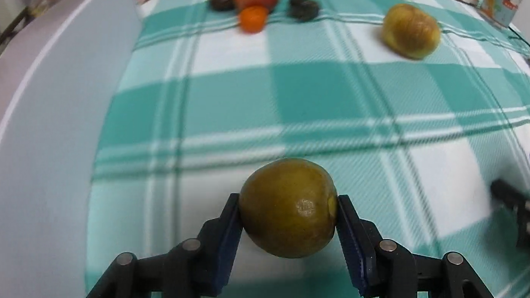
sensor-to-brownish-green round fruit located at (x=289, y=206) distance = 0.089 m
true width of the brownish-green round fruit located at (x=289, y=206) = 0.043 m
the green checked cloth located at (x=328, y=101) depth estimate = 0.189 m
